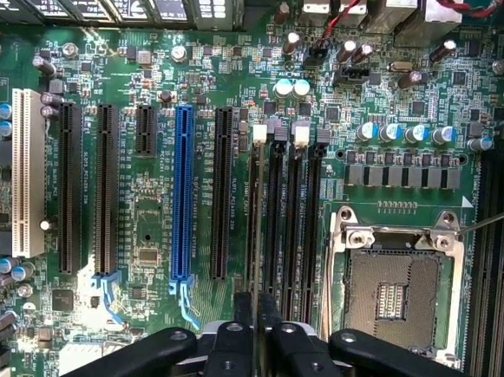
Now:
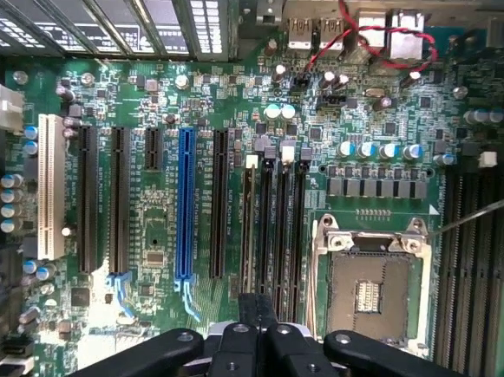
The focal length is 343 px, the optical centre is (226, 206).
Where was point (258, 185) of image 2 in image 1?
[266, 172]
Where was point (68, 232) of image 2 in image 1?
[47, 226]
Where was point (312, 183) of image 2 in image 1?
[328, 170]
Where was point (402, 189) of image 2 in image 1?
[432, 178]
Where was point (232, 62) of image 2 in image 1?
[236, 31]
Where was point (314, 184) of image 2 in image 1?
[330, 171]
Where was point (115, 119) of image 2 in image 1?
[102, 96]
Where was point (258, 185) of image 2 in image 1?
[266, 173]
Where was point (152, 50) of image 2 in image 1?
[145, 16]
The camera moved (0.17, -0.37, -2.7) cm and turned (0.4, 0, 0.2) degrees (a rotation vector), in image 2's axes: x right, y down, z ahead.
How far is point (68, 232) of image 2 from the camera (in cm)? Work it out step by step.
Match in image 1: (47, 226)
Lens distortion: small
Corrected for the turn = (47, 226) rotated by (-0.4, 0, -0.2) degrees = (47, 229)
Parallax in x = 47 - 68 = -21 px
Pixels from centre = 47 - 226 = -179 px
Depth = (focal length * move right - pixels from centre * move ahead) / parallax = (343 * 0.17 - (-179) * (-2.7)) / (-21) = (58.31 - 483.3) / (-21) = -424.99 / (-21) = 20.2 cm
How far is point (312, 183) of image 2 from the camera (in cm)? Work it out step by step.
Match in image 1: (328, 170)
Lens distortion: small
Corrected for the turn = (328, 170) rotated by (-0.4, 0, -0.2) degrees = (328, 172)
Parallax in x = 328 - 312 = 16 px
Pixels from centre = 328 - 226 = 102 px
Depth = (focal length * move right - pixels from centre * move ahead) / parallax = (343 * 0.17 - 102 * (-2.7)) / 16 = (58.31 - (-275.4)) / 16 = 333.71 / 16 = 20.9 cm
